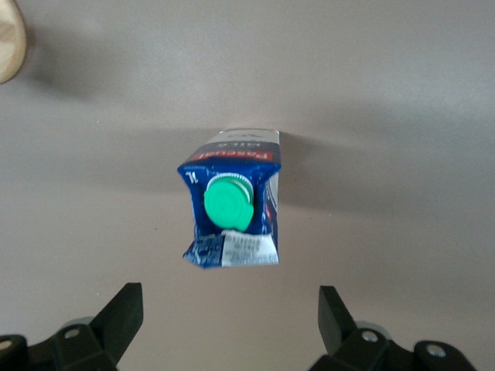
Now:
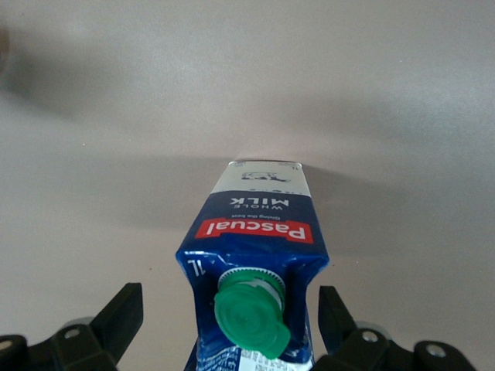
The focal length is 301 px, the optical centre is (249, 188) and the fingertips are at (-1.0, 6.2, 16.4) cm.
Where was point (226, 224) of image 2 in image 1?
[212, 153]
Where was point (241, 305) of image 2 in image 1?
[221, 195]
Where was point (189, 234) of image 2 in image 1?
[187, 159]
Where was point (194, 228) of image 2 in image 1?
[190, 158]
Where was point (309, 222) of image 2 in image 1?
[272, 152]
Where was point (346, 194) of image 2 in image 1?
[317, 155]
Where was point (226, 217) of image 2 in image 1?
[213, 150]
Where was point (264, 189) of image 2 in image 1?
[243, 140]
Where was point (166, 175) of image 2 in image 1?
[167, 145]
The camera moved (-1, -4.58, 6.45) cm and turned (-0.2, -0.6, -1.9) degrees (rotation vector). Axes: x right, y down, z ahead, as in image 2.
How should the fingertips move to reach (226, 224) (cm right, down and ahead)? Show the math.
Match in image 1: (212, 153)
Lens distortion: small
Corrected for the turn = (212, 153) rotated by (0.2, 0.6, 1.9) degrees = (216, 151)
Parallax in y = 151 − 224 = -73 px
Pixels from centre = 151 − 188 = -37 px
Depth = (focal length × move down − pixels from centre × move ahead) ÷ parallax = (301 × (-4.58) − (-37) × 6.45) ÷ (-73) = (-1378.58 − (-238.65)) ÷ (-73) = -1139.93 ÷ (-73) = 15.6 cm
Right of the camera = (x − centre x) × depth ÷ focal length = (226 − 249) × 15.6 ÷ 301 = -1.2 cm
Down from the camera = (y − centre y) × depth ÷ focal length = (224 − 188) × 15.6 ÷ 301 = 1.9 cm
Offset = (right, down, depth) − fingertips = (-1.2, 1.9, 15.6) − (-1.0, 6.2, 16.4) = (-0.2, -4.3, -0.8) cm
Would closing now pinch that exact spot? no
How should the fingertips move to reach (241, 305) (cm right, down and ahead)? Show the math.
Match in image 1: (221, 195)
Lens distortion: small
Corrected for the turn = (221, 195) rotated by (0.2, 0.6, 1.9) degrees = (224, 193)
Parallax in y = 193 − 305 = -112 px
Pixels from centre = 193 − 188 = 5 px
Depth = (focal length × move down − pixels from centre × move ahead) ÷ parallax = (301 × (-4.58) − 5 × 6.45) ÷ (-112) = (-1378.58 − 32.25) ÷ (-112) = -1410.83 ÷ (-112) = 12.6 cm
Right of the camera = (x − centre x) × depth ÷ focal length = (241 − 249) × 12.6 ÷ 301 = -0.3 cm
Down from the camera = (y − centre y) × depth ÷ focal length = (305 − 188) × 12.6 ÷ 301 = 4.9 cm
Offset = (right, down, depth) − fingertips = (-0.3, 4.9, 12.6) − (-1.0, 6.2, 16.4) = (0.7, -1.3, -3.8) cm
Would closing now pinch that exact spot? maybe
